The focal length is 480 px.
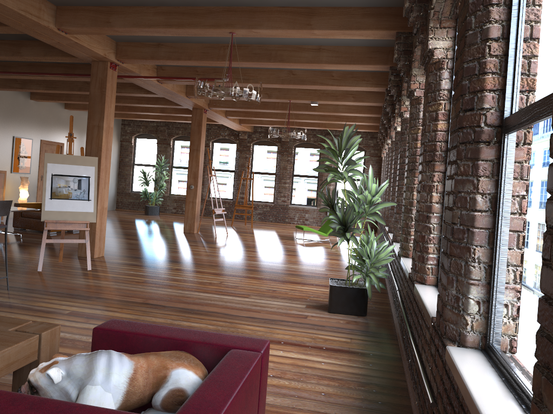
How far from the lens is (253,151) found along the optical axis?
54.6 ft

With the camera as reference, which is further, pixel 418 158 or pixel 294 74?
pixel 294 74

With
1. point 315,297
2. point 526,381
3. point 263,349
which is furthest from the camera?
point 315,297

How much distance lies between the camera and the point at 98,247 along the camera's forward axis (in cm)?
754

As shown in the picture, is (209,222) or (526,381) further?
(209,222)

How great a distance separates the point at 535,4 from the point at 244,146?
1476 cm

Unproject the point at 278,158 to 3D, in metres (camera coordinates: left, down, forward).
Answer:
(-0.08, -0.90, 16.37)

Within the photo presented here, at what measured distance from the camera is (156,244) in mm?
9463

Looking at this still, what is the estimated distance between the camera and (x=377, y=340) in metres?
4.39

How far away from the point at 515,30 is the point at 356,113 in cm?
907

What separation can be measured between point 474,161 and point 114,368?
5.88ft

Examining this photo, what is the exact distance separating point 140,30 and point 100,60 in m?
1.85

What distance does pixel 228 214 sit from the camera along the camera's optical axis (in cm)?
1662

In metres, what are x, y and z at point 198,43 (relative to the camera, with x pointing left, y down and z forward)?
(1.17, -2.13, 7.17)

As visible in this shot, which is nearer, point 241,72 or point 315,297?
point 315,297

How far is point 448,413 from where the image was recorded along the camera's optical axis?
2040mm

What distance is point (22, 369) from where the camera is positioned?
2365 mm

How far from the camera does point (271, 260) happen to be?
8.57m

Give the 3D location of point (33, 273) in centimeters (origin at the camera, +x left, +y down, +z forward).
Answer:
(310, 113, 610)

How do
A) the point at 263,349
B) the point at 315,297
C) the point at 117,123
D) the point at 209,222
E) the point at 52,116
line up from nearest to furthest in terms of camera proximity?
the point at 263,349
the point at 315,297
the point at 52,116
the point at 209,222
the point at 117,123

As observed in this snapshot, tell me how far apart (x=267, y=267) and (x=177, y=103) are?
5.81 m

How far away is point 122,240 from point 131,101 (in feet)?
13.4

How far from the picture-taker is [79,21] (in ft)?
19.4
